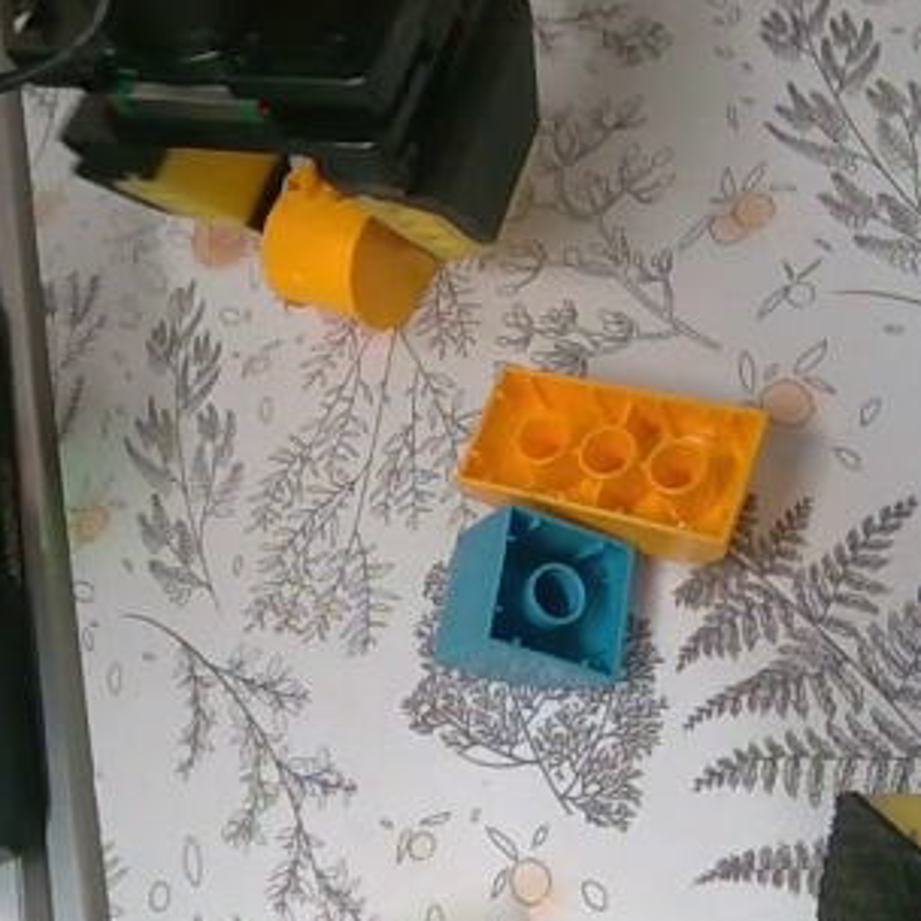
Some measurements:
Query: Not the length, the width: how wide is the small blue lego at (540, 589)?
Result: 3.9 cm
